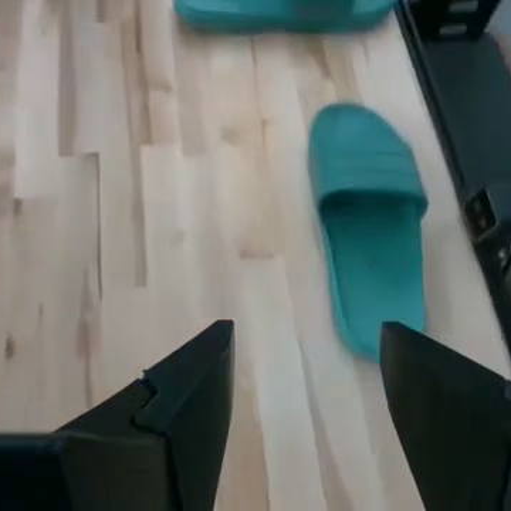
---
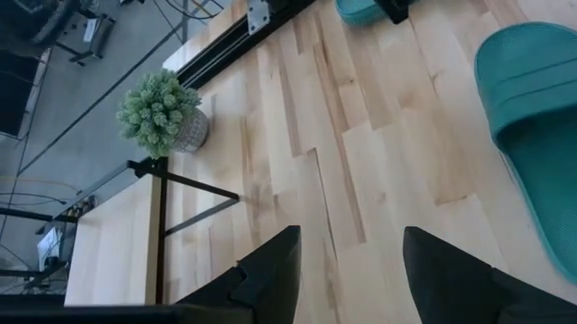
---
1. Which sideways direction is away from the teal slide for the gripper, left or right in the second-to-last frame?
Left
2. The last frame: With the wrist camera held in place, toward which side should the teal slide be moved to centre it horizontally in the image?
Left
